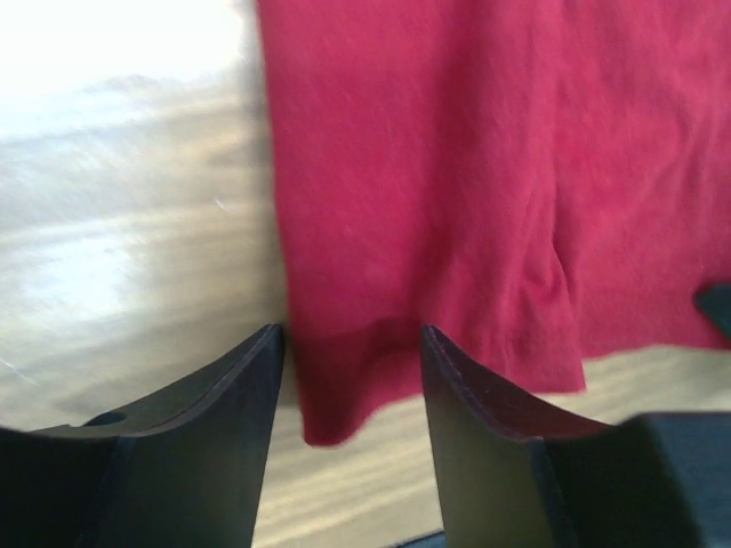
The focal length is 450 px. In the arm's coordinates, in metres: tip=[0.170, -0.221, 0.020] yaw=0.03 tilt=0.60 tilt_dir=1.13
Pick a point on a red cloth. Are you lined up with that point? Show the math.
Red cloth: pixel (504, 170)
Going straight down, the gripper lands at: (345, 328)
Offset right in the image ~ 0.054 m
Offset up in the image ~ 0.052 m
Image right, in the arm's axes = (cos(yaw), sin(yaw)) = (cos(0.03), sin(0.03)) = (1.000, 0.030)
Image up, in the arm's axes = (-sin(yaw), cos(yaw)) = (-0.030, 1.000)
Move = offset right * image right + offset up * image up = 0.054 * (1.000, 0.030) + 0.052 * (-0.030, 1.000) = (0.052, 0.054) m
New position = tip + move = (0.170, -0.221) + (0.052, 0.054) = (0.222, -0.167) m
Distance to move = sqrt(0.052**2 + 0.054**2) = 0.075 m
Lined up (within 0.02 m)? 0.075 >= 0.02, so no
